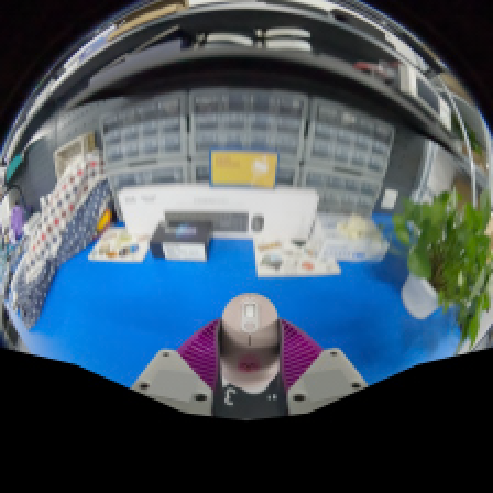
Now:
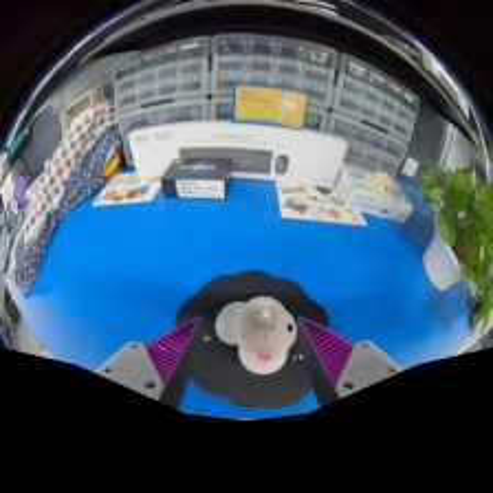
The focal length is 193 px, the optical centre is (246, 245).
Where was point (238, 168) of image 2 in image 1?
[218, 228]
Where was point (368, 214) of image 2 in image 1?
[342, 260]
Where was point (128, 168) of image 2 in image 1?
[119, 223]
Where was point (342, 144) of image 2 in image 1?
[313, 198]
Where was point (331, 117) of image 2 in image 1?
[303, 171]
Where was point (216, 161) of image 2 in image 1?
[198, 224]
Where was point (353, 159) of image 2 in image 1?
[327, 207]
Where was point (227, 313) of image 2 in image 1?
hidden
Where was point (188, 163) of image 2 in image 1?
[172, 226]
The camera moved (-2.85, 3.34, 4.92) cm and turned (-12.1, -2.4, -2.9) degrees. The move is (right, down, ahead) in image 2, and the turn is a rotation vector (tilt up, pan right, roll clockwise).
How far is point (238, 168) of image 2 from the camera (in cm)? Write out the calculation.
In image 1: (218, 228)
Lens distortion: too large to triangulate
Estimated depth ≈ 44.2 cm
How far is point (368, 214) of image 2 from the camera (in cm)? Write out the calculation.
In image 1: (342, 260)
Lens distortion: too large to triangulate
Estimated depth ≈ 41.6 cm
